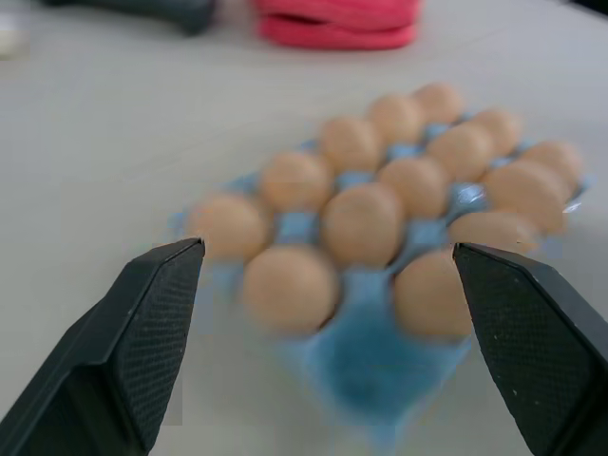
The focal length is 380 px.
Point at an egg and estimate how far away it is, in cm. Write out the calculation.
Position in the image: (290, 282)
Endpoints: (242, 290), (338, 290)
Size in pixels = 338 - 242 = 96 px
Actual size ≈ 4.0 cm
Distance = focal length * actual size / size in pixels = 380 * 4.0 / 96 = 15.8 cm
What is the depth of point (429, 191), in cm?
19.0
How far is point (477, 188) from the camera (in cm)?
20.8
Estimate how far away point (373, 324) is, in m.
0.154
